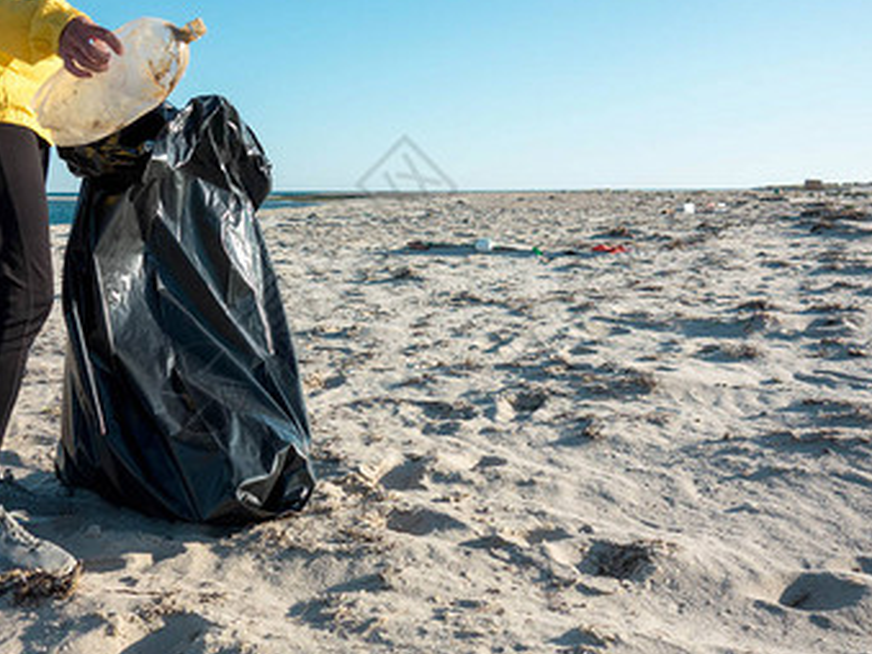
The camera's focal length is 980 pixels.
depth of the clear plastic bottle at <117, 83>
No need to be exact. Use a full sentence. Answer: From the look of it, the clear plastic bottle at <117, 83> is 1.7m from the camera.
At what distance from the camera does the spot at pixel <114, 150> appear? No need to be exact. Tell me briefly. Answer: The depth of the spot at pixel <114, 150> is 1.9m.
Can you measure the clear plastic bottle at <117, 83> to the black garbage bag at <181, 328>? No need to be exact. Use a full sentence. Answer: Measured point to point, the clear plastic bottle at <117, 83> and the black garbage bag at <181, 328> are 0.5m apart.
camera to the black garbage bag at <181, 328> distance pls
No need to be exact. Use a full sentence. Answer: Measured from the camera, the black garbage bag at <181, 328> is 2.0m away.
